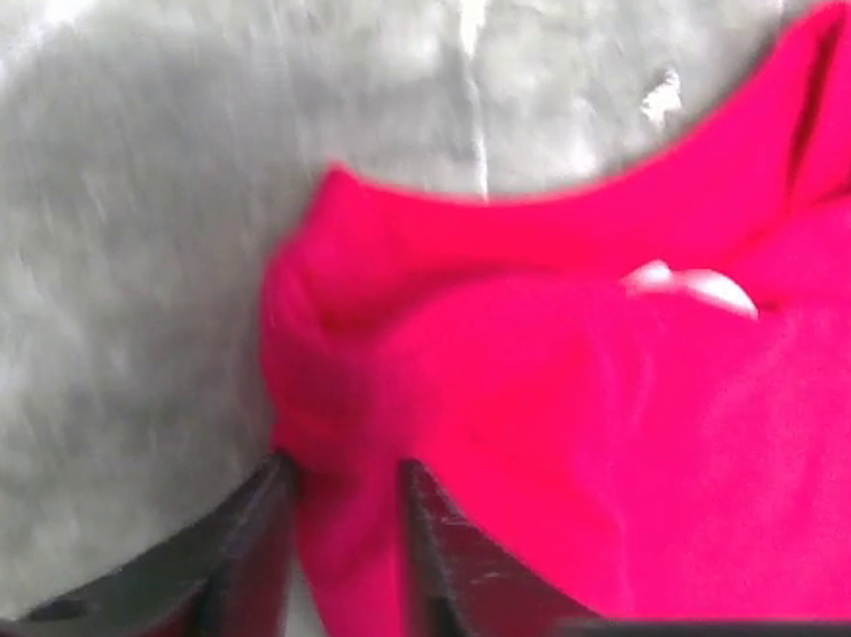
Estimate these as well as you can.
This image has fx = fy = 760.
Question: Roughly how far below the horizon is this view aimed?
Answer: approx. 58°

